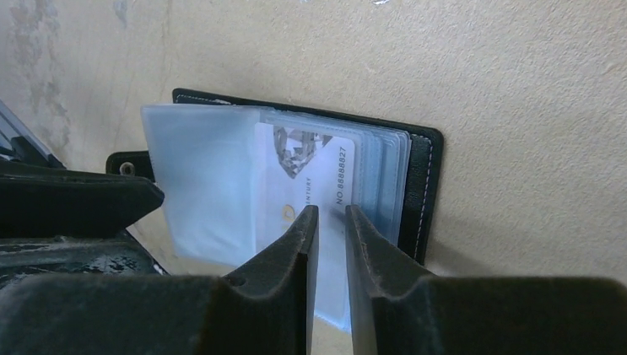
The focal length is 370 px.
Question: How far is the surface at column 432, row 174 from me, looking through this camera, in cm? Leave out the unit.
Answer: 13.5

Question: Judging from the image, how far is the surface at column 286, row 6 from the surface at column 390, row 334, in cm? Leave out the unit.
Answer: 14.7

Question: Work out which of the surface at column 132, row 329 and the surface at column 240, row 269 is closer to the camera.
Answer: surface at column 132, row 329

